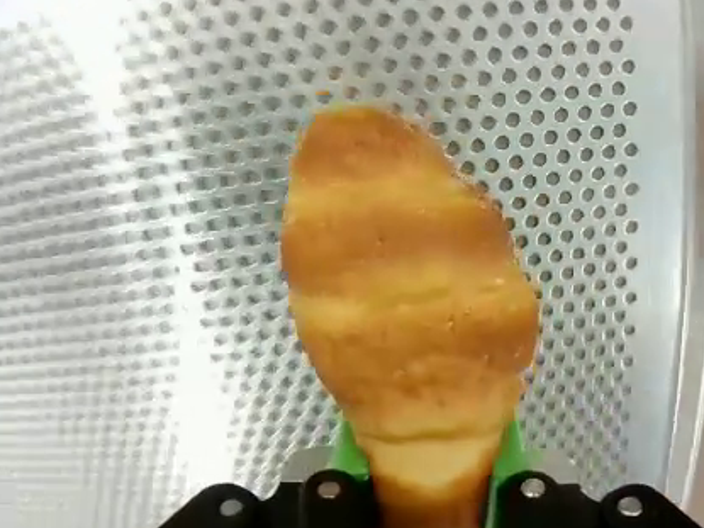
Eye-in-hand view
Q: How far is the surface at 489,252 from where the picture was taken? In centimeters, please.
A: 11.2
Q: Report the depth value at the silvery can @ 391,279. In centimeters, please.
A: not in view
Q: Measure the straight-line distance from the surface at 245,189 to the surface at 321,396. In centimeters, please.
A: 8.3
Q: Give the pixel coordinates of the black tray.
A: black tray not visible
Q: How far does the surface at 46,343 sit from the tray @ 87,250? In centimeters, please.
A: 4.7
